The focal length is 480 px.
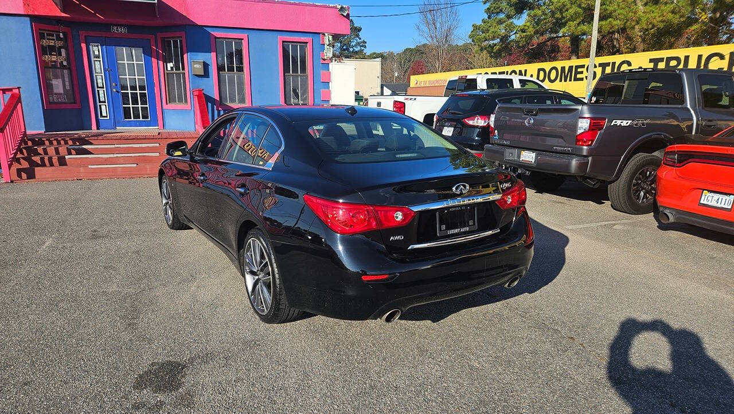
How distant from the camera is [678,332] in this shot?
3367mm

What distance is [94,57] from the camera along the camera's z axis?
41.8ft

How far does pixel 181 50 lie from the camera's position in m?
13.3

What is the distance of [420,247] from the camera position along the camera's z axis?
115 inches

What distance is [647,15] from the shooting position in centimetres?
2498

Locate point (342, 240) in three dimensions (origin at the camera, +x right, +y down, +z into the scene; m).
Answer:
(-0.14, 0.19, 2.78)

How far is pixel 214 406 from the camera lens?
2570mm

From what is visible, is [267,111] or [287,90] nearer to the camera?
[267,111]

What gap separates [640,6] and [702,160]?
26351 mm

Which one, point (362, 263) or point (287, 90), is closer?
point (362, 263)

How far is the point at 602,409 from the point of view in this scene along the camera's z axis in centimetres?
256

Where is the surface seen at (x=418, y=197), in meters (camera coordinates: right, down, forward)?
(0.31, -0.06, 2.89)

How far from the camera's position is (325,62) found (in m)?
14.5

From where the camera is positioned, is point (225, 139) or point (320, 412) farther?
point (225, 139)

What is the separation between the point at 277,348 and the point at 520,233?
6.01 ft

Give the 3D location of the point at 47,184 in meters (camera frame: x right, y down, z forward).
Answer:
(-6.02, -0.43, 9.10)

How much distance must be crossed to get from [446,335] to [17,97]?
10.8m

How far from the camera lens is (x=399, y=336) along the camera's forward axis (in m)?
3.34

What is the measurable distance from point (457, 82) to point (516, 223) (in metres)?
13.2

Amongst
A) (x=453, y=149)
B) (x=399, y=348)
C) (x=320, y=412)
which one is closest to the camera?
(x=320, y=412)

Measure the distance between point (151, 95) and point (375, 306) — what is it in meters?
12.8

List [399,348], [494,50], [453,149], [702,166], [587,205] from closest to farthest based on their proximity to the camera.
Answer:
[399,348]
[453,149]
[702,166]
[587,205]
[494,50]

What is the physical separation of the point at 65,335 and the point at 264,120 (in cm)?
208
